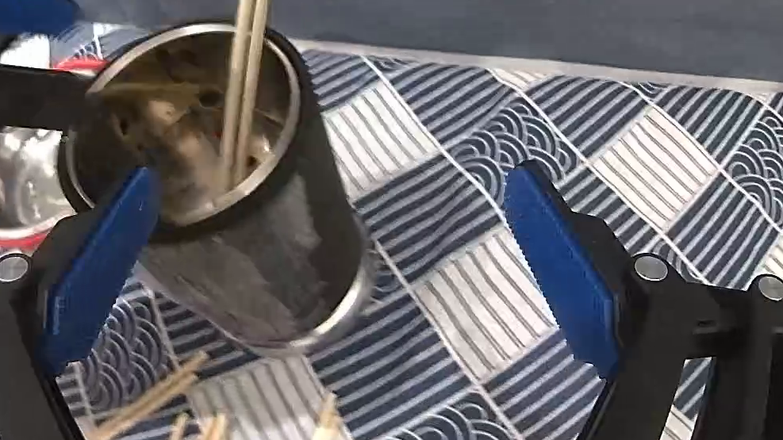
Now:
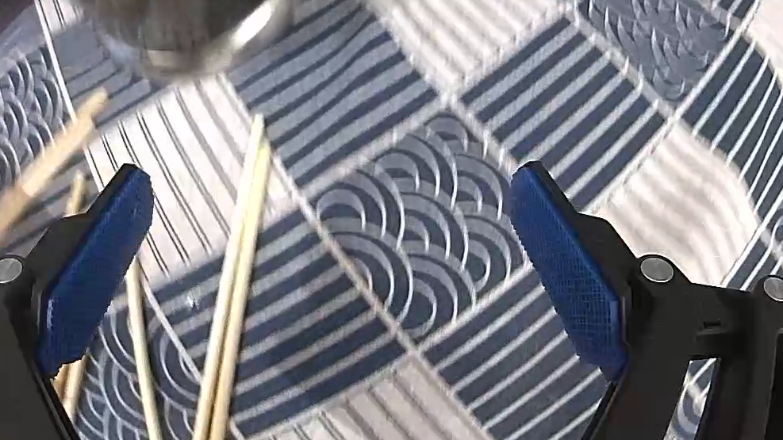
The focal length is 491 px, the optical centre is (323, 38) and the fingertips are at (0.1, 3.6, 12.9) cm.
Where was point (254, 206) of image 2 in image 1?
out of view
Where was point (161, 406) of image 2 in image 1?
out of view
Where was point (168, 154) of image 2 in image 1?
[257, 407]
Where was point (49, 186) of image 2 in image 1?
[154, 415]
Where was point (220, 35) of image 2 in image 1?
[304, 327]
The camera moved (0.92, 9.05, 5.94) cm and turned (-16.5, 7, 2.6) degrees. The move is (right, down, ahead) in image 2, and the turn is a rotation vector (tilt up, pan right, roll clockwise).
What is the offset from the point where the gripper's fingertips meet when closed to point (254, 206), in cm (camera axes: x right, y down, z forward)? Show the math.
Same point in image 1: out of view, so can't triangulate
Depth by eye ≈ 18.4 cm
Right of the camera ≈ -2.7 cm
Down from the camera ≈ 6.6 cm
Offset = (right, down, depth) − fingertips = (-2.7, 6.6, 18.4) − (0.1, 3.6, 12.9) = (-2.8, 3.0, 5.5) cm
Between the fingers? no
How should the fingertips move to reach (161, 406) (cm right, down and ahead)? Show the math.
Same point in image 1: out of view, so can't triangulate
Depth by eye ≈ 14.4 cm
Right of the camera ≈ -6.4 cm
Down from the camera ≈ 14.5 cm
Offset = (right, down, depth) − fingertips = (-6.4, 14.5, 14.4) − (0.1, 3.6, 12.9) = (-6.5, 10.9, 1.5) cm
Between the fingers? no
